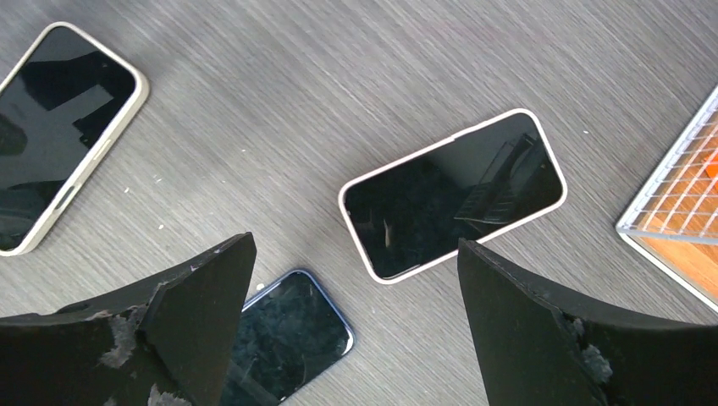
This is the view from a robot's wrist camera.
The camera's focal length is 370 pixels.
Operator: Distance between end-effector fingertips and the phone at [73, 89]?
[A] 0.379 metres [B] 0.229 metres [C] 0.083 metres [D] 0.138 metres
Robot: B
